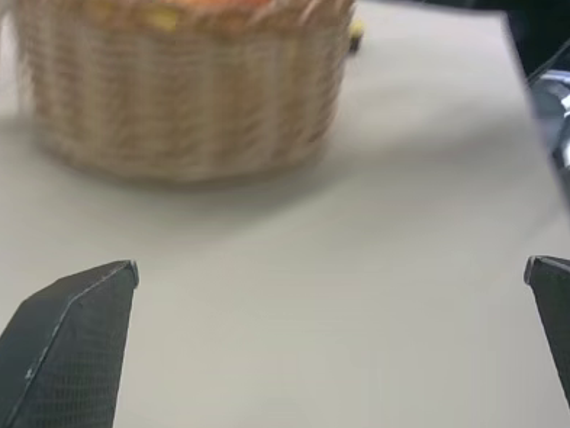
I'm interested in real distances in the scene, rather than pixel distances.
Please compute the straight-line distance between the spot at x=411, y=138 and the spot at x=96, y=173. I get 0.199 m.
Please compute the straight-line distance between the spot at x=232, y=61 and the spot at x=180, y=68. I get 0.024 m.
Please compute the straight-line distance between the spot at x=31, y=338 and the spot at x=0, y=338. I get 0.004 m.
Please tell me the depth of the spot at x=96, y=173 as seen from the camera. 0.299 m or so.
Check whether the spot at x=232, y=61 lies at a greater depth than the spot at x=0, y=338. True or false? true
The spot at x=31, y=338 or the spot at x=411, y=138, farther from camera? The spot at x=411, y=138 lies farther out.
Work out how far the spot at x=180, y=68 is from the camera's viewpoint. Roughly 0.260 m.
